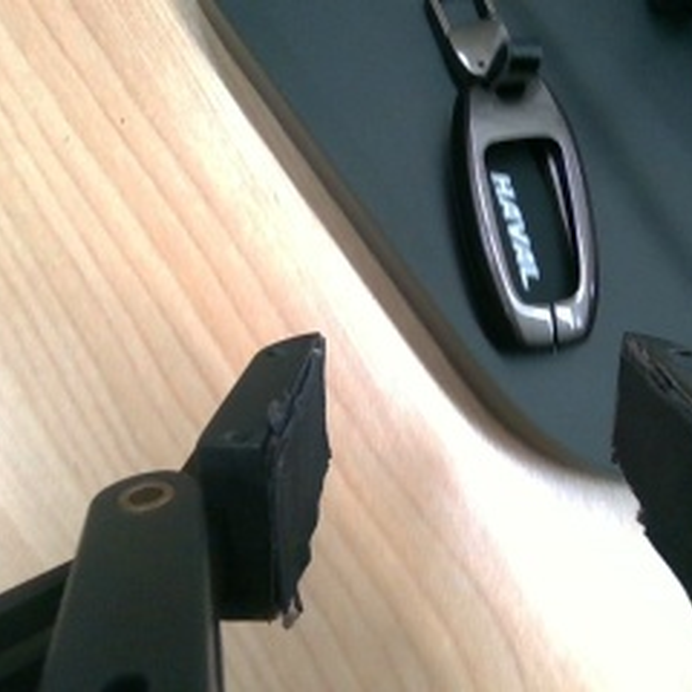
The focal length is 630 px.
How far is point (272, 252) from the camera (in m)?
0.200
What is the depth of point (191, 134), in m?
0.205
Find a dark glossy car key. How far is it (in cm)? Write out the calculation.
Location: (523, 188)
Edges: (456, 180), (578, 160)
Span in the image = sqrt((578 - 456)^2 + (180 - 160)^2) = 124 px
Physical span ≈ 4.0 cm
Distance from the camera = focal length * physical span / span in the image = 630 * 4.0 / 124 = 20.3 cm
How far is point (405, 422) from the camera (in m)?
0.194
